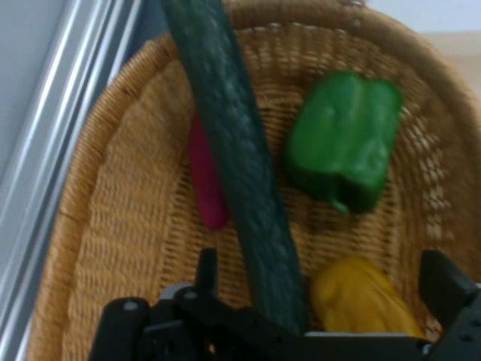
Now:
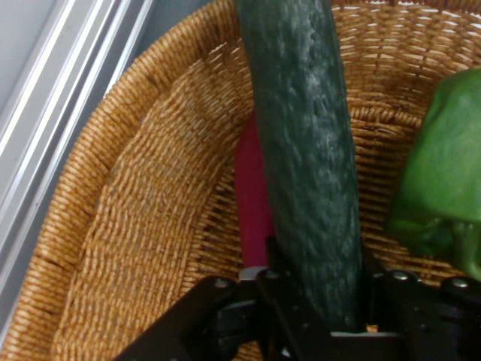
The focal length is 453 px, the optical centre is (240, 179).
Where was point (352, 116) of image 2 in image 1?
[274, 104]
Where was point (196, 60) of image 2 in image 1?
[155, 74]
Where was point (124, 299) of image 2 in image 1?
[122, 243]
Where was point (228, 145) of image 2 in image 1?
[188, 131]
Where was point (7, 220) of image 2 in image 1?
[38, 197]
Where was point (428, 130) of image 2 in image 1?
[301, 115]
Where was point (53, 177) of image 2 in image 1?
[70, 162]
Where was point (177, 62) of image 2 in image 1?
[142, 77]
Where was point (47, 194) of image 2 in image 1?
[67, 175]
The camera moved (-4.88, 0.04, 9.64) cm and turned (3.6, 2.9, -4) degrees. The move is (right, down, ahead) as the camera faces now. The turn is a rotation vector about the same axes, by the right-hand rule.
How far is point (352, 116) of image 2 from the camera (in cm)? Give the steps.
Match in image 1: (274, 104)
Lens distortion: small
Corrected for the turn = (274, 104) rotated by (-3.6, -2.9, 4) degrees = (255, 135)
Parallax in x = 255 - 352 = -97 px
Pixels from centre = 255 - 240 = 15 px
Depth = (focal length * move right - pixels from centre * move ahead) / parallax = (453 * (-4.88) - 15 * 9.64) / (-97) = (-2210.64 - 144.6) / (-97) = -2355.24 / (-97) = 24.3 cm
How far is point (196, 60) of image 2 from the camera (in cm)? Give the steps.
Match in image 1: (155, 74)
Lens distortion: small
Corrected for the turn = (155, 74) rotated by (-3.6, -2.9, 4) degrees = (139, 96)
Parallax in x = 139 - 196 = -57 px
Pixels from centre = 139 - 240 = -101 px
Depth = (focal length * move right - pixels from centre * move ahead) / parallax = (453 * (-4.88) - (-101) * 9.64) / (-57) = (-2210.64 - (-973.64)) / (-57) = -1237 / (-57) = 21.7 cm
